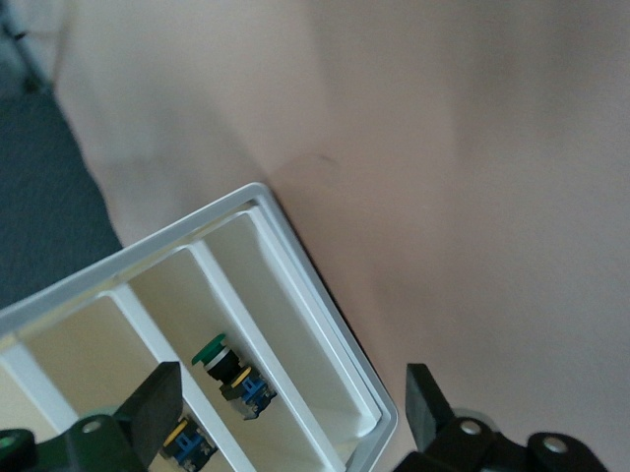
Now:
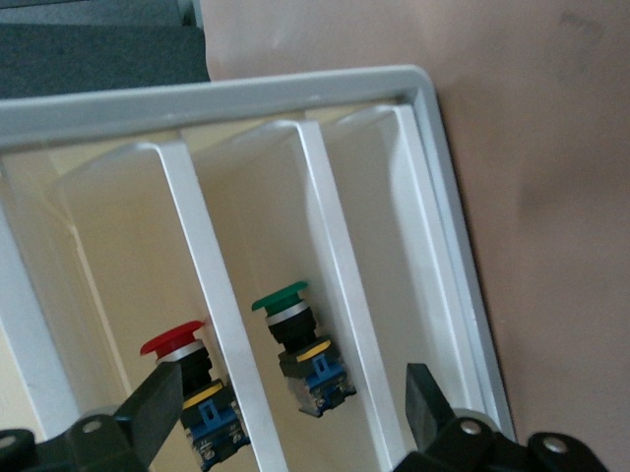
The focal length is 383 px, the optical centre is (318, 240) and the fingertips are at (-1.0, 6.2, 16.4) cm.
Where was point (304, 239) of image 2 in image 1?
[213, 307]
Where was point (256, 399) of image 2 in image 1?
[214, 421]
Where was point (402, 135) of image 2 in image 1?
[257, 225]
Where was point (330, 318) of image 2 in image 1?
[245, 352]
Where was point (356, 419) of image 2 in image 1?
[283, 412]
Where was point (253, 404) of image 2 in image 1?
[213, 424]
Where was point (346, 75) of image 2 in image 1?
[212, 206]
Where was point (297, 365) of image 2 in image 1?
[233, 390]
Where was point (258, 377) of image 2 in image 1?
[210, 406]
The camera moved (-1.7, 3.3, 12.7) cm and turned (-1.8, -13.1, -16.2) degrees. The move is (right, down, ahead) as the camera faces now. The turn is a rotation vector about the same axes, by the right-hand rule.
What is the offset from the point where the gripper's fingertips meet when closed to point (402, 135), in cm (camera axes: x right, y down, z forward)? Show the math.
Match in image 1: (257, 225)
Lens distortion: small
Without the rotation = (257, 225) rotated by (1.8, 13.1, 16.2) degrees = (352, 209)
Parallax in y = 209 − 135 = 74 px
Pixels from centre = 209 − 240 = -31 px
Depth = (focal length × move down − pixels from centre × move ahead) / parallax = (383 × 3.3 − (-31) × 12.7) / 74 = (1263.9 − (-393.7)) / 74 = 1657.6 / 74 = 22.4 cm
Right of the camera = (x − centre x) × depth / focal length = (402 − 318) × 22.4 / 383 = 4.9 cm
Down from the camera = (y − centre y) × depth / focal length = (135 − 240) × 22.4 / 383 = -6.1 cm
From the fingertips = (right, down, depth) − fingertips = (4.9, -6.1, 22.4) − (-1.0, 6.2, 16.4) = (5.9, -12.3, 6.0) cm
Between the fingers? no
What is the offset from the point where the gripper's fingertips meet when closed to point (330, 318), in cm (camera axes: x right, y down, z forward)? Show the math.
Match in image 1: (245, 352)
Lens distortion: small
Without the rotation = (245, 352) rotated by (1.8, 13.1, 16.2) degrees = (307, 325)
Parallax in x = 307 − 330 = -23 px
Pixels from centre = 307 − 318 = -11 px
Depth = (focal length × move right − pixels from centre × move ahead) / parallax = (383 × (-1.7) − (-11) × 12.7) / (-23) = (-651.1 − (-139.7)) / (-23) = -511.4 / (-23) = 22.2 cm
Right of the camera = (x − centre x) × depth / focal length = (330 − 318) × 22.2 / 383 = 0.7 cm
Down from the camera = (y − centre y) × depth / focal length = (318 − 240) × 22.2 / 383 = 4.5 cm
From the fingertips = (right, down, depth) − fingertips = (0.7, 4.5, 22.2) − (-1.0, 6.2, 16.4) = (1.7, -1.7, 5.8) cm
Between the fingers? no
